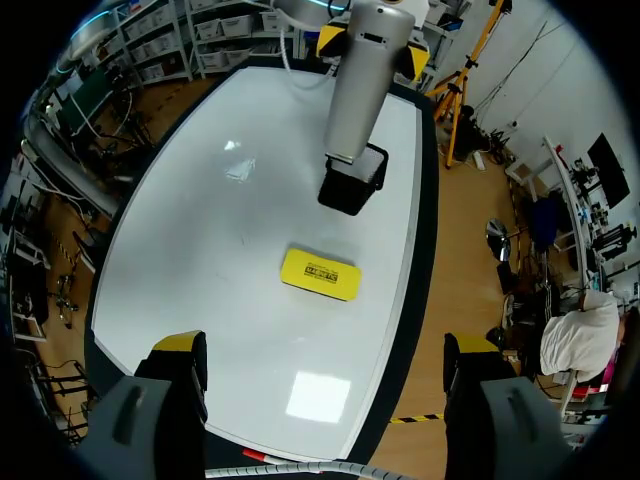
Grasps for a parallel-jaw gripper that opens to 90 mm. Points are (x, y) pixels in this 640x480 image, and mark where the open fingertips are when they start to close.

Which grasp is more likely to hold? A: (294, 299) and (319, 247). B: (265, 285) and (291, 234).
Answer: A

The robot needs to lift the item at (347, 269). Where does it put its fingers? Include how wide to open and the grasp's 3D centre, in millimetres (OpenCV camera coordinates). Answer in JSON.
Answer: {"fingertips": [[313, 300], [326, 255]], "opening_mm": 70, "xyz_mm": [-8, 47, 307]}

